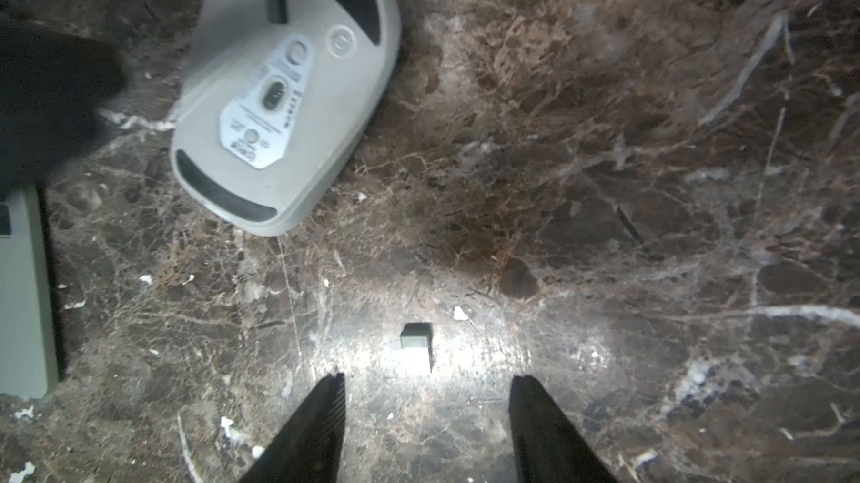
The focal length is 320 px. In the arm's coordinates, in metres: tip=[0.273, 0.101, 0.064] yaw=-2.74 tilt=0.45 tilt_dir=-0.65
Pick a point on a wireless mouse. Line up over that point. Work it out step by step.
Wireless mouse: pixel (296, 35)
Going straight down, the gripper lands at: (452, 314)
Offset right in the image ≈ -0.042 m
Offset up in the image ≈ 0.098 m
Image right, in the arm's axes = (cos(yaw), sin(yaw)) = (cos(-2.74), sin(-2.74)) = (-0.920, -0.391)
Image up, in the arm's axes = (-sin(yaw), cos(yaw)) = (0.391, -0.920)
Move = offset right × image right + offset up × image up = -0.042 × (-0.920, -0.391) + 0.098 × (0.391, -0.920) = (0.077, -0.074) m
New position = tip + move = (0.273, 0.101) + (0.077, -0.074) = (0.350, 0.027) m
Length of the move = √(0.077² + (-0.074)²) = 0.107 m
Lined up to begin with (within 0.02 m)? 0.107 ≥ 0.02, so no
